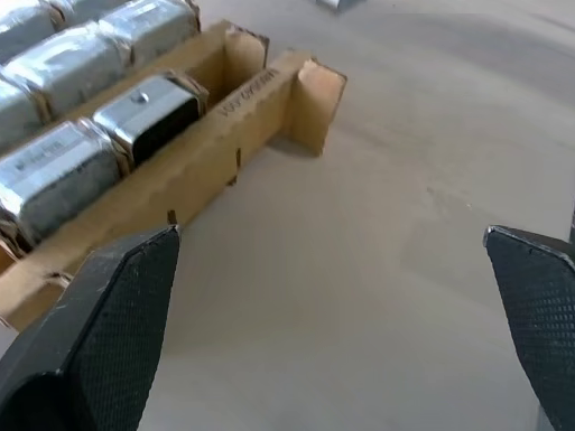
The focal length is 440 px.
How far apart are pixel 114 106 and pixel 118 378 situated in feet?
0.435

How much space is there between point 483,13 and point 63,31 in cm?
30.7

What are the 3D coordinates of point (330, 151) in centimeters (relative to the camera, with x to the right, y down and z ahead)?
(2.3, -3.4, 23.8)

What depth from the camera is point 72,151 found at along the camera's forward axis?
0.157m

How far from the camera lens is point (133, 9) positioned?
0.718 feet

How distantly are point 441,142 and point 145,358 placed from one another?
215mm

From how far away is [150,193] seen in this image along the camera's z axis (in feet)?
0.540

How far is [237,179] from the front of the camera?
0.219 m

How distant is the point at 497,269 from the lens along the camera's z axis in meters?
0.096

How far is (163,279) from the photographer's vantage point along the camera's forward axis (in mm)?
91

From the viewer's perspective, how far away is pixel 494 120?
0.877 feet

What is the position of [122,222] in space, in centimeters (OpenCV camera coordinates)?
(-5.8, 0.2, 15.7)

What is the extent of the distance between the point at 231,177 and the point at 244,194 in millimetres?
10

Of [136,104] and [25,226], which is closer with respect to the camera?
[25,226]

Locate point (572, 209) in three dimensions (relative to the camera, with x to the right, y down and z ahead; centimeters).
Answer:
(15.0, -0.3, 22.9)

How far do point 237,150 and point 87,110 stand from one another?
6.5cm

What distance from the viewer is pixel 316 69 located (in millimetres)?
214

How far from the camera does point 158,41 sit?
8.52 inches

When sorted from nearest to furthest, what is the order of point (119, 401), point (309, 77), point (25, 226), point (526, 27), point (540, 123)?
point (119, 401), point (25, 226), point (309, 77), point (540, 123), point (526, 27)

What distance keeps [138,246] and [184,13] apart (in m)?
0.184

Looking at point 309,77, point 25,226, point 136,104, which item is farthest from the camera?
point 309,77

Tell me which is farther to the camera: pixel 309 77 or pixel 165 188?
pixel 309 77

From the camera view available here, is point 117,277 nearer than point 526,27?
Yes
